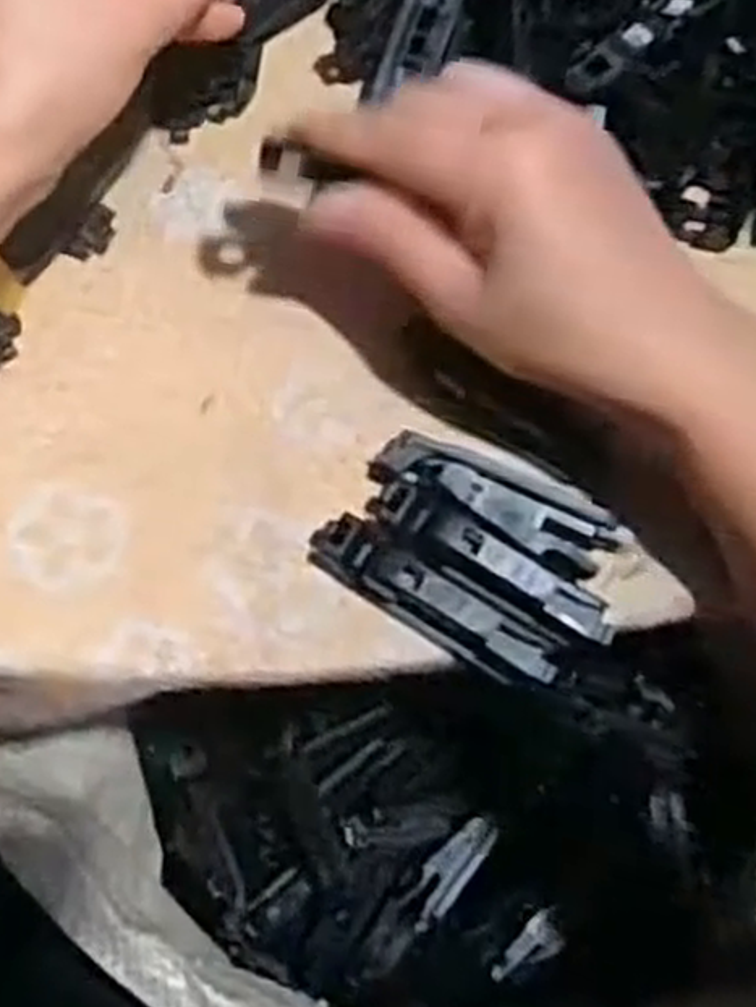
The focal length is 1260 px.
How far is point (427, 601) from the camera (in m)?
0.36
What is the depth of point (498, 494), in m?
0.37
